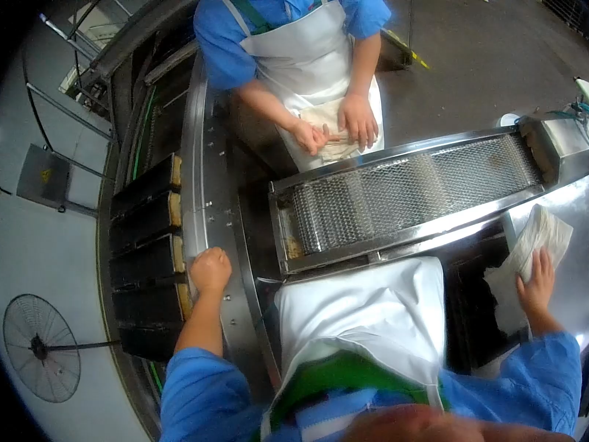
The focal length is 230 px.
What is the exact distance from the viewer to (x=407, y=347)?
37.1cm

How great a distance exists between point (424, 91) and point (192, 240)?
1.73 m

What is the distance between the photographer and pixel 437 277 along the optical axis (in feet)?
1.67

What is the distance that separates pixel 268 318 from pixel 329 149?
0.80m

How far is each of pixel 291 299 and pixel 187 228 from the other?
334 millimetres

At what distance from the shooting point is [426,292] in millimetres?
473

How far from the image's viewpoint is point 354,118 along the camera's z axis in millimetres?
561

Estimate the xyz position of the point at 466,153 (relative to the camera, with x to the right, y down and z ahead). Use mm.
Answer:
(395, -161, 395)

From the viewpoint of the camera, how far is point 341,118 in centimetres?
58.7

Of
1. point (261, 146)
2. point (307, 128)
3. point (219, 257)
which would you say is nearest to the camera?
point (219, 257)

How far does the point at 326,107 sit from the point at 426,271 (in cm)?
55.1

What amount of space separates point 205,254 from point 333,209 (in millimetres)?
293

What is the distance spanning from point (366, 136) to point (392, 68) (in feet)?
4.27

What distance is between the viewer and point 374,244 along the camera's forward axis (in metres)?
0.44

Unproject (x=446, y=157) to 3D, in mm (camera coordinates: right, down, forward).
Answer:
(342, -145, 414)

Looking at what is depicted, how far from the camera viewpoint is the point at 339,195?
47.8 cm

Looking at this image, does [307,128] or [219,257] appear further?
[307,128]

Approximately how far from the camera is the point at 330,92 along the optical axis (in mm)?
575

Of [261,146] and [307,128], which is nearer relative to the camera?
[307,128]

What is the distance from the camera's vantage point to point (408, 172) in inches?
17.28

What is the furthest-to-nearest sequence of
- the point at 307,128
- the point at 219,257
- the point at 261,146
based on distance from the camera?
the point at 261,146
the point at 307,128
the point at 219,257

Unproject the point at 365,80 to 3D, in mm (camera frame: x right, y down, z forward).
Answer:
(189, -392, 518)
